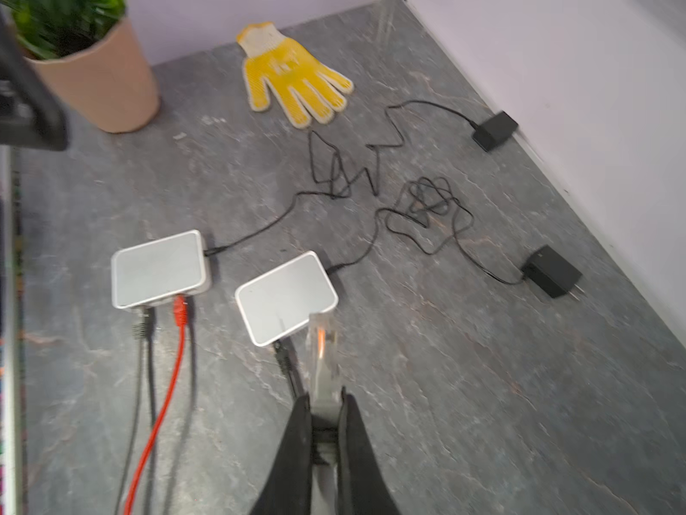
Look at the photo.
- the yellow glove @ column 292, row 76 distance from lens: 47.0 cm
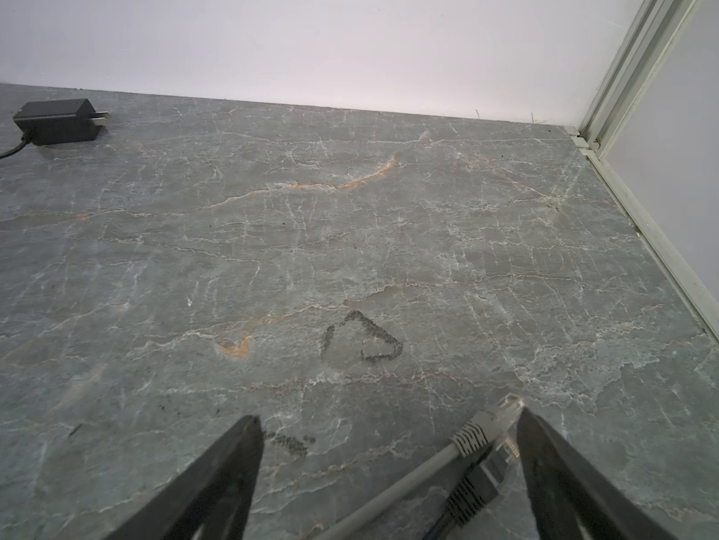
- the black plug @ column 482, row 482 distance from lens: 13.5 cm
